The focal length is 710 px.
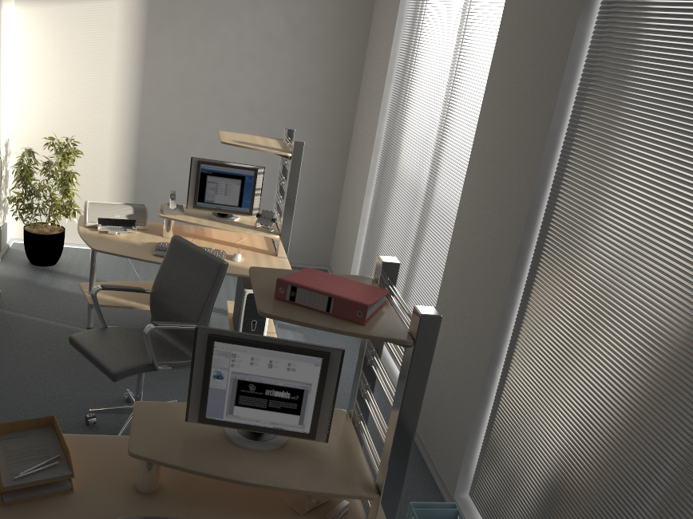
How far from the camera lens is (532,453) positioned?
3243mm

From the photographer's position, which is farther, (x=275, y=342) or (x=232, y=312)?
(x=232, y=312)

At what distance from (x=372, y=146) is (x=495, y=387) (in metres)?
2.92

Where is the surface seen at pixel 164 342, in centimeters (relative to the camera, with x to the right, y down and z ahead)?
(-103, 47, 401)

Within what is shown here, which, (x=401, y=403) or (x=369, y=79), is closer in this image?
(x=401, y=403)

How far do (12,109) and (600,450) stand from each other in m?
5.43

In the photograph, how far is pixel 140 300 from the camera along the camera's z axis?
4.99 meters

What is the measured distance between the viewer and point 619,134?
9.28ft

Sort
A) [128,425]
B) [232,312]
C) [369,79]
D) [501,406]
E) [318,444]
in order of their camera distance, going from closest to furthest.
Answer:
[318,444] < [501,406] < [128,425] < [232,312] < [369,79]

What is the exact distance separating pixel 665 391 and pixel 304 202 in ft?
15.7

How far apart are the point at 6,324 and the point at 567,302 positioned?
12.5ft

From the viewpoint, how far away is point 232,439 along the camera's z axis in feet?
8.30

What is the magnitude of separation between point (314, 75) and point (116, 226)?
245cm

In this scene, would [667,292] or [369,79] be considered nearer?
[667,292]

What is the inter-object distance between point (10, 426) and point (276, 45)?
181 inches

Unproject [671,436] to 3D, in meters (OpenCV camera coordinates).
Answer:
(1.09, 0.60, 2.40)

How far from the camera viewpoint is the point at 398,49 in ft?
18.8

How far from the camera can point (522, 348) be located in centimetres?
341

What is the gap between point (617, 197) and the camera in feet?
9.19

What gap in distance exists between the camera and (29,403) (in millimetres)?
4068

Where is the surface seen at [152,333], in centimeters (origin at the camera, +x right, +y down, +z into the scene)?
(-113, 43, 408)

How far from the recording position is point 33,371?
4405 mm

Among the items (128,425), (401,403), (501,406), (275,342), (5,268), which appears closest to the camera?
(401,403)
